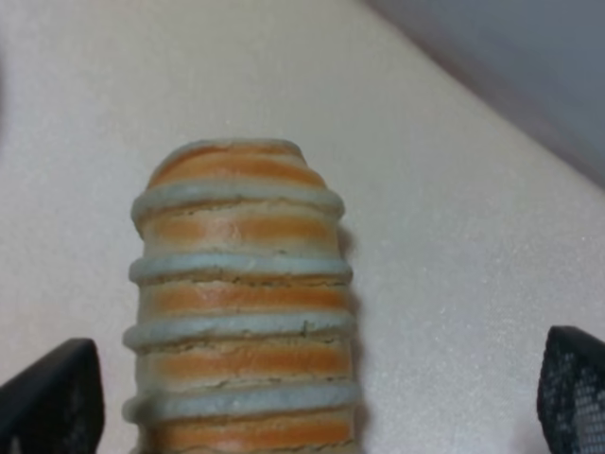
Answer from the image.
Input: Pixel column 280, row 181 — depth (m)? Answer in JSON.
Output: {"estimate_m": 0.159}
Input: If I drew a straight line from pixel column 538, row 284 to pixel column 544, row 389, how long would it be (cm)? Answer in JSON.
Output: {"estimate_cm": 8.0}
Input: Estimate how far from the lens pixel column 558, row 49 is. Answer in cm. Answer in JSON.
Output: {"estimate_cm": 20.4}
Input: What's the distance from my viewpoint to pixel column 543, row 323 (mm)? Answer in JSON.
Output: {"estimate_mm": 195}
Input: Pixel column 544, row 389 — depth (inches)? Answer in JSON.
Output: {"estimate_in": 4.9}
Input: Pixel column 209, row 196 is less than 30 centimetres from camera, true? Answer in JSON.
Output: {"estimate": true}
